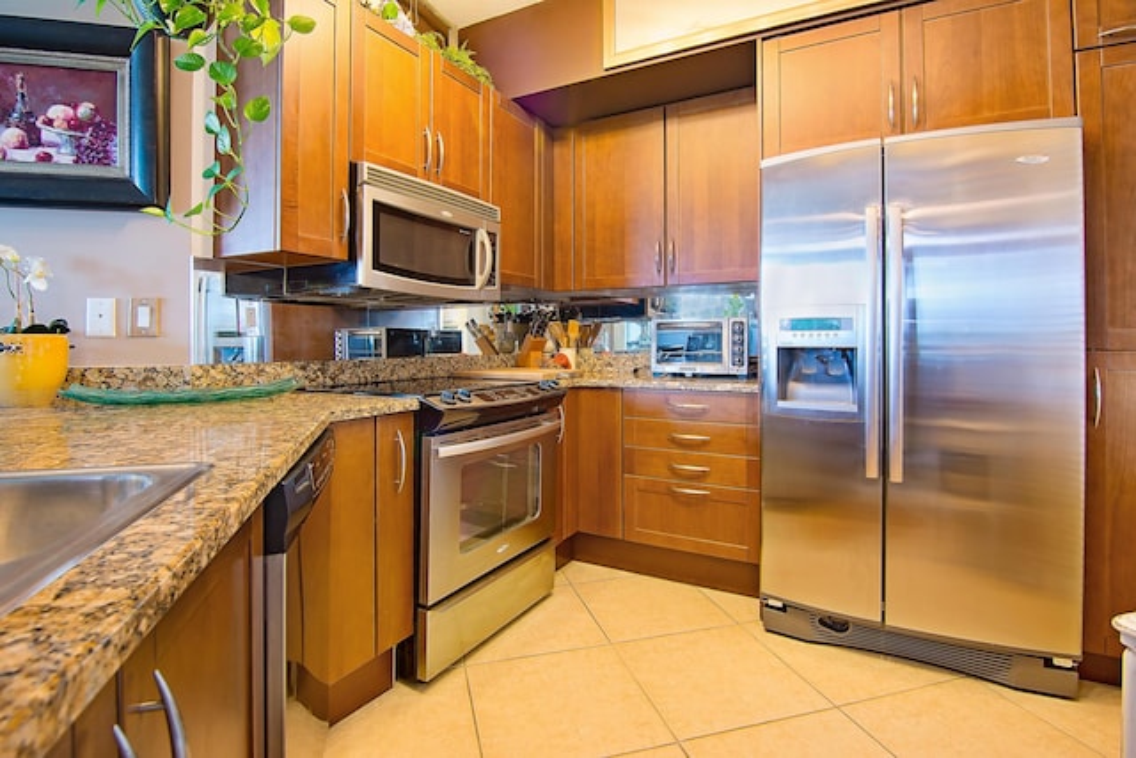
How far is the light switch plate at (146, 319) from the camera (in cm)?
158.5
